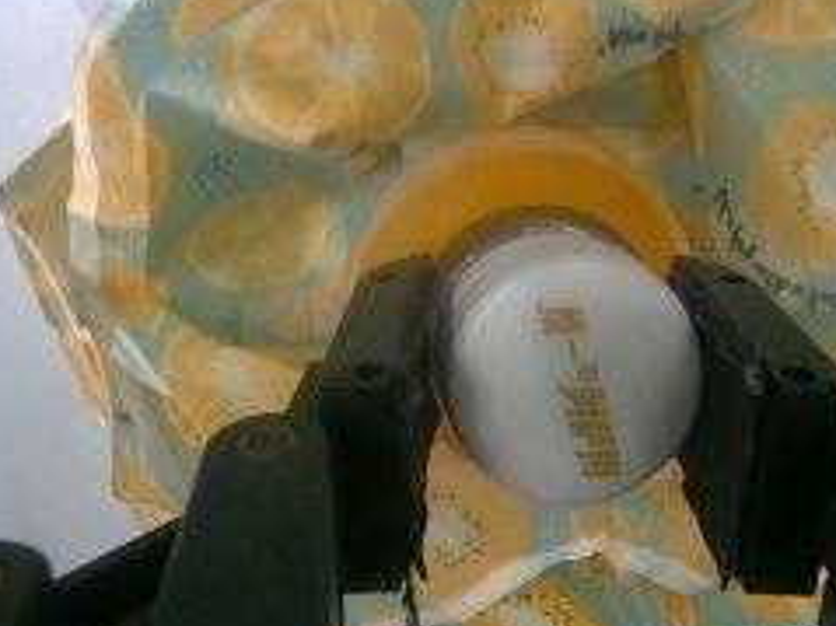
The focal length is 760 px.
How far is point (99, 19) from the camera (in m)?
0.175
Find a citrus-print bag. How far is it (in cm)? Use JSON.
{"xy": [781, 36], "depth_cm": 20.9}
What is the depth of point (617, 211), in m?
0.130
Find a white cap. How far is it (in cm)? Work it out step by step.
Location: (571, 365)
Endpoints: (570, 232), (570, 501)
Size in pixels = 501 - 232 = 269 px
Real size ≈ 3.2 cm
Distance from the camera = focal length · real size / size in pixels = 760 · 3.2 / 269 = 9.0 cm
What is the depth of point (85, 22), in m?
0.238
